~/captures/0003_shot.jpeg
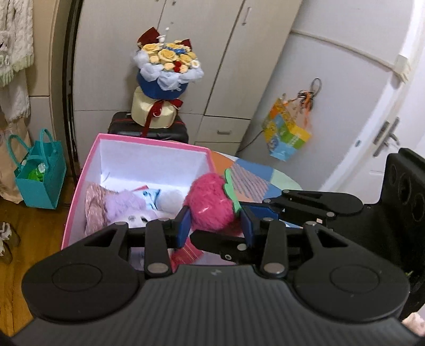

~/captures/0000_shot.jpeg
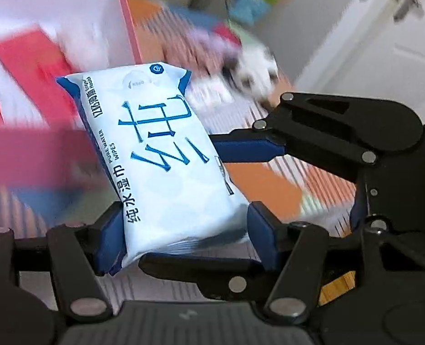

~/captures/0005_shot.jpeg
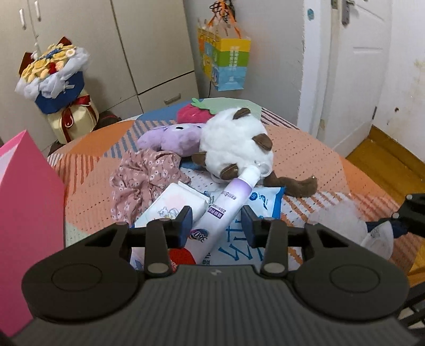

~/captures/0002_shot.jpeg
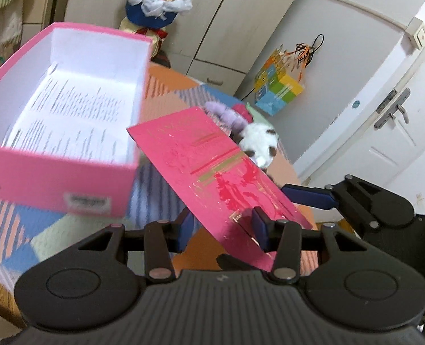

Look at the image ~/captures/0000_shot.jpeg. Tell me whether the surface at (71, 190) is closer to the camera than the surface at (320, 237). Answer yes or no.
No.
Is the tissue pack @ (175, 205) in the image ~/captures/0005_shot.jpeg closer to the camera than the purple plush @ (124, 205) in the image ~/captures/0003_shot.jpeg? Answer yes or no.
Yes.
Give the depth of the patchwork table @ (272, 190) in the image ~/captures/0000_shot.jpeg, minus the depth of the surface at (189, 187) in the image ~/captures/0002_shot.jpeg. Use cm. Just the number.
29.7
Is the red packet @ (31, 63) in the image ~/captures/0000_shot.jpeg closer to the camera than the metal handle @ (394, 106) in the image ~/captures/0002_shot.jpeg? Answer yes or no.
Yes.
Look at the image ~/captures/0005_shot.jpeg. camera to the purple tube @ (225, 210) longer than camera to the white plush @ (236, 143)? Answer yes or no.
No.
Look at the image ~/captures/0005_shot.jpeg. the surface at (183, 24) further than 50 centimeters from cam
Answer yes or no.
Yes.
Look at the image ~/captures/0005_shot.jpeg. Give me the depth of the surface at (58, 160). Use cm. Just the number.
30.6
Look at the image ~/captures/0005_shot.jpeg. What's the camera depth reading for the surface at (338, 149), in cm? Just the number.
89.3
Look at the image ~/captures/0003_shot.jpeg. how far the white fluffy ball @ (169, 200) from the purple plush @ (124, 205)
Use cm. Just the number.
9.0
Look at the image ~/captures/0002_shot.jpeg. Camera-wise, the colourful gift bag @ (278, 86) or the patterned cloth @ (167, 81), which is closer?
patterned cloth
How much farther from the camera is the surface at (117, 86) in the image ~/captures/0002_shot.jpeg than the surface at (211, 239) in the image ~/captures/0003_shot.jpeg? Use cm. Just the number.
22.6
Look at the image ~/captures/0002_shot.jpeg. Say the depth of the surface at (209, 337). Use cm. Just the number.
3.8
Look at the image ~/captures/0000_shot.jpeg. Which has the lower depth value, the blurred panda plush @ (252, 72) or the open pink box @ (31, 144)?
open pink box
